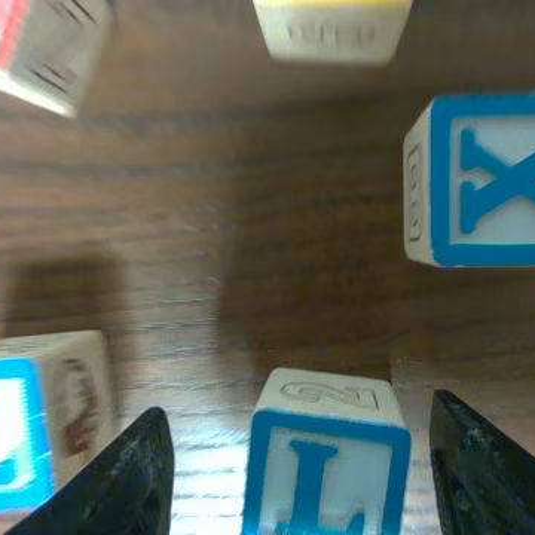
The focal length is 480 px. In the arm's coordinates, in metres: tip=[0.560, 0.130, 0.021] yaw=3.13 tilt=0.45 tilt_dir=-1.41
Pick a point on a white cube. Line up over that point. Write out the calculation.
White cube: at (329, 451)
Going straight down, the gripper lands at: (285, 442)
Error right in the picture ≈ 0.008 m
Error up in the picture ≈ 0.001 m
Picture right, in the arm's axes = (cos(yaw), sin(yaw)) = (cos(3.13), sin(3.13)) = (-1.000, 0.012)
Picture up, in the arm's axes = (-sin(yaw), cos(yaw)) = (-0.012, -1.000)
Move = error right × picture right + error up × picture up = 0.008 × (-1.000, 0.012) + 0.001 × (-0.012, -1.000) = (-0.008, -0.001) m
Target = tip + move = (0.560, 0.130) + (-0.008, -0.001) = (0.552, 0.129) m
Length of the move = √((-0.008)² + (-0.001)²) = 0.008 m
Lined up before the move (within 0.02 m)? 0.008 < 0.02, so yes
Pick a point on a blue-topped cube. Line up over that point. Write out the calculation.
Blue-topped cube: at (507, 190)
Going straight down, the gripper lands at: (285, 442)
Error right in the picture ≈ 0.039 m
Error up in the picture ≈ 0.048 m
Picture right, in the arm's axes = (cos(yaw), sin(yaw)) = (cos(3.13), sin(3.13)) = (-1.000, 0.012)
Picture up, in the arm's axes = (-sin(yaw), cos(yaw)) = (-0.012, -1.000)
Move = error right × picture right + error up × picture up = 0.039 × (-1.000, 0.012) + 0.048 × (-0.012, -1.000) = (-0.040, -0.048) m
Target = tip + move = (0.560, 0.130) + (-0.040, -0.048) = (0.520, 0.082) m
Length of the move = √((-0.040)² + (-0.048)²) = 0.062 m
Lined up before the move (within 0.02 m)? 0.062 ≥ 0.02, so no
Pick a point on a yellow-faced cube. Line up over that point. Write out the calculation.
Yellow-faced cube: at (318, 30)
Going straight down, the gripper lands at: (285, 442)
Error right in the picture ≈ 0.006 m
Error up in the picture ≈ 0.083 m
Picture right, in the arm's axes = (cos(yaw), sin(yaw)) = (cos(3.13), sin(3.13)) = (-1.000, 0.012)
Picture up, in the arm's axes = (-sin(yaw), cos(yaw)) = (-0.012, -1.000)
Move = error right × picture right + error up × picture up = 0.006 × (-1.000, 0.012) + 0.083 × (-0.012, -1.000) = (-0.007, -0.083) m
Target = tip + move = (0.560, 0.130) + (-0.007, -0.083) = (0.553, 0.047) m
Length of the move = √((-0.007)² + (-0.083)²) = 0.083 m
Lined up before the move (within 0.02 m)? 0.083 ≥ 0.02, so no
